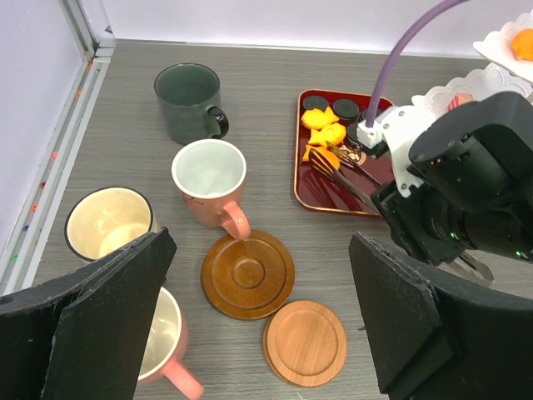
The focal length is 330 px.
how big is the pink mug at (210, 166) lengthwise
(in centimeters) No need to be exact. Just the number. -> 11
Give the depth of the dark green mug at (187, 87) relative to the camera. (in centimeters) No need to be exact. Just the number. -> 49
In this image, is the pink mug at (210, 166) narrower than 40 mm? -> nope
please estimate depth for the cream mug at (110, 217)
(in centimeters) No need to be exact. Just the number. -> 38
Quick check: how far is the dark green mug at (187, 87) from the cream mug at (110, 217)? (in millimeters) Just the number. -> 229
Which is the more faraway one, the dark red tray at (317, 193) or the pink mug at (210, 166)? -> dark red tray
